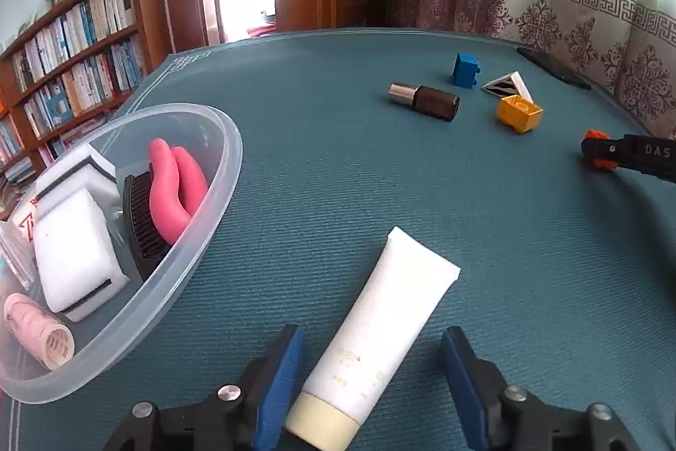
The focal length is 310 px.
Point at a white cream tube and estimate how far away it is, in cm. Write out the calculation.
Position in the image: (378, 339)
Opposite edges: (340, 327), (399, 365)
Apparent size = √((399 - 340)² + (365 - 327)²) = 70 px
True size ≈ 2.6 cm
Distance from the camera = focal length · true size / apparent size = 310 · 2.6 / 70 = 11.5 cm
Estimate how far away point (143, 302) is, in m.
0.087
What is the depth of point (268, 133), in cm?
21.3
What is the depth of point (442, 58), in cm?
35.7
